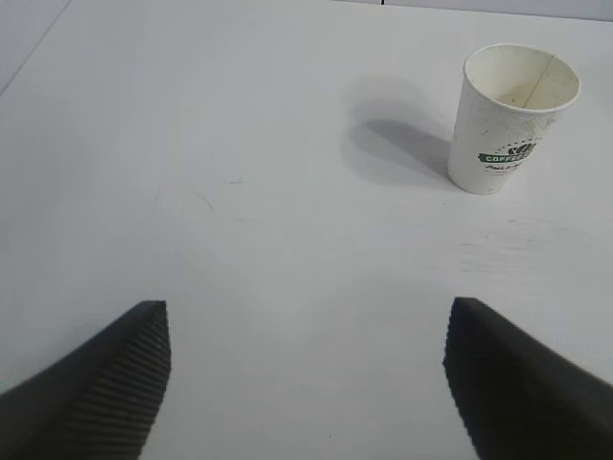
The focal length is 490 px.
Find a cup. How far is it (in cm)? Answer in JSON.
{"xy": [518, 88], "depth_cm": 43.1}
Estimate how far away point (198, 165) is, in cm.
48.4
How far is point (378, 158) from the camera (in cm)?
49.4
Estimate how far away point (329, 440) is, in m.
0.337
